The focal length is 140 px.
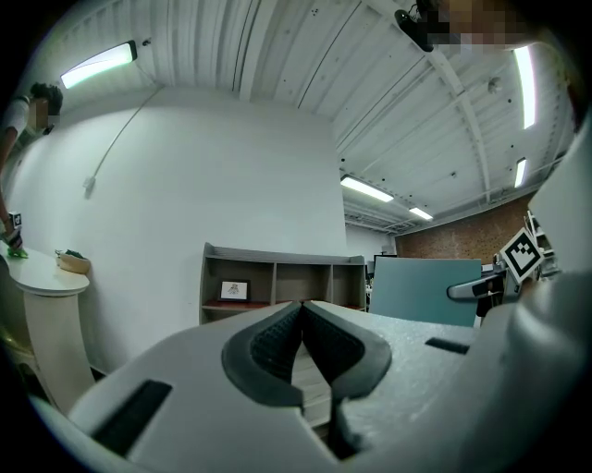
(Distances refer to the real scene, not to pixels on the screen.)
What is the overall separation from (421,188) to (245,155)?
355.4 centimetres

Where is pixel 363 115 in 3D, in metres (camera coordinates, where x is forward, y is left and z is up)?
(1.195, -0.745, 1.356)

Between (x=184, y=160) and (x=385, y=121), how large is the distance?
6.720ft

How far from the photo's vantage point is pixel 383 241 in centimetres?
495.0

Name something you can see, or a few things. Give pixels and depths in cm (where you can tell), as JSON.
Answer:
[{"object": "shelf", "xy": [280, 283], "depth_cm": 72.6}, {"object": "folder", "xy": [425, 288]}]

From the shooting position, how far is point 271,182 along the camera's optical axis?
854 millimetres

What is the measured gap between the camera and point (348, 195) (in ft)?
9.685

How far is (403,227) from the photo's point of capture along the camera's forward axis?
4651 millimetres

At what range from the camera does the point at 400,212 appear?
3.665 metres

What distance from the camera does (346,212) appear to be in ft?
12.634

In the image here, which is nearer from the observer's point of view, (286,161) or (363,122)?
(286,161)

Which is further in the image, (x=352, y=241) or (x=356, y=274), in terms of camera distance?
(x=352, y=241)

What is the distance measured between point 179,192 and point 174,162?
0.777 ft

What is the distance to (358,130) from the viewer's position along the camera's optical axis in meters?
1.419

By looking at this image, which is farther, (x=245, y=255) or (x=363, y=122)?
(x=363, y=122)

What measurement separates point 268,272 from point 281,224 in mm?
281

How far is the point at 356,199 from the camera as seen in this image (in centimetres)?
310.4

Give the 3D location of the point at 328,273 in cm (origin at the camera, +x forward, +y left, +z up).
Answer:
(72.4, -17.2, -21.1)
